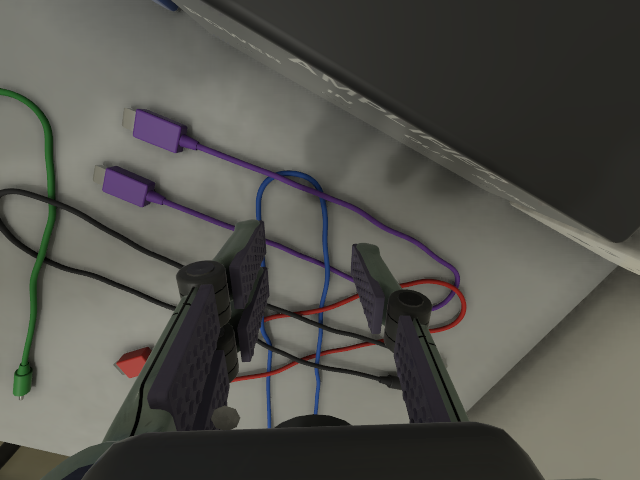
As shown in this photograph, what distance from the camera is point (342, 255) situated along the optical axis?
227mm

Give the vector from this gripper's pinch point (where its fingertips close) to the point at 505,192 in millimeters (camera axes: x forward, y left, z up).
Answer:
(16, -103, 42)

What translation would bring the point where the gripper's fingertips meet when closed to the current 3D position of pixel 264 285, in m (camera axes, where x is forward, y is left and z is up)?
(0.010, 0.023, -0.006)

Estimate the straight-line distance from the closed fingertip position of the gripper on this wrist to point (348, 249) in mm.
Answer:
98

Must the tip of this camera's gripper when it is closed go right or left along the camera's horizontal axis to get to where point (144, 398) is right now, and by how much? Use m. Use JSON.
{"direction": "left", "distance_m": 0.027}

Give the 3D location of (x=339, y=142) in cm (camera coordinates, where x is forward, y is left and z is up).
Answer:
(19.2, -1.3, 6.7)

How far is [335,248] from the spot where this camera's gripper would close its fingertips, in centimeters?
9.5

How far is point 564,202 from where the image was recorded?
0.11 metres

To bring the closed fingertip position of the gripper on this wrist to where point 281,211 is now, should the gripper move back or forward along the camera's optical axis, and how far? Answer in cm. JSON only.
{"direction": "forward", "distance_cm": 7.9}

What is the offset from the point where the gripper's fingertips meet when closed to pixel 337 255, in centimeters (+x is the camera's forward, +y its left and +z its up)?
(9.5, -1.9, 0.5)

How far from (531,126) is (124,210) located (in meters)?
0.24

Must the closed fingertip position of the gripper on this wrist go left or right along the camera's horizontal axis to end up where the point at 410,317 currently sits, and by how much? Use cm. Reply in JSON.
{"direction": "right", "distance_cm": 3.4}

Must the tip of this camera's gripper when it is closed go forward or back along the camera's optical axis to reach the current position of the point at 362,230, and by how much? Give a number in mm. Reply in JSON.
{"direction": "forward", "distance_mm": 87}

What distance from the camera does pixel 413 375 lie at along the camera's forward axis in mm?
75

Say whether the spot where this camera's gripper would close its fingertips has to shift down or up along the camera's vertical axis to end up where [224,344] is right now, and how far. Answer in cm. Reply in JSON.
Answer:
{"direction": "down", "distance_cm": 1.9}

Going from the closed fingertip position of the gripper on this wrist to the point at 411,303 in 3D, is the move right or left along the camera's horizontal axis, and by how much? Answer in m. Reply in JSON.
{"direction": "right", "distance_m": 0.036}

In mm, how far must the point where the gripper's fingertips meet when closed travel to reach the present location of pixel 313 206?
89

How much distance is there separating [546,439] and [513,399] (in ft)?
0.13

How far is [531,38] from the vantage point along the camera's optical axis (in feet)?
0.28

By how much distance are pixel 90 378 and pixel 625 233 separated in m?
0.41
